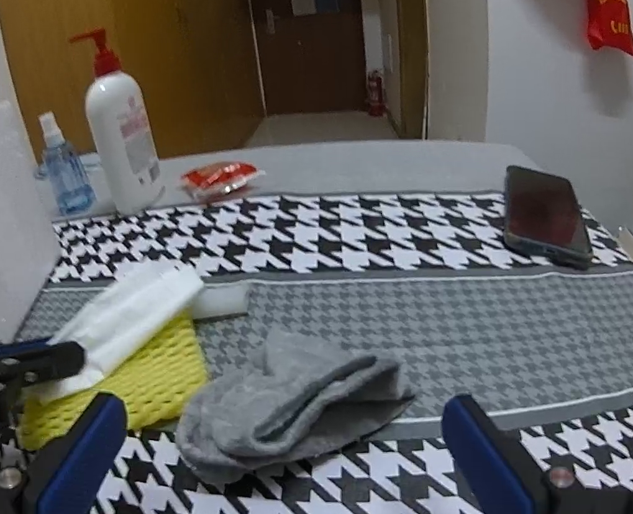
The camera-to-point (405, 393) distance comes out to sixteen centimetres.
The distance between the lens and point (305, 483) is fourteen centimetres.
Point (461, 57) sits one hundred twenty-six centimetres from the camera.
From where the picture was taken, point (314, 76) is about three hundred forty-nine centimetres away.
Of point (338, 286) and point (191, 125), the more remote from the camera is point (191, 125).
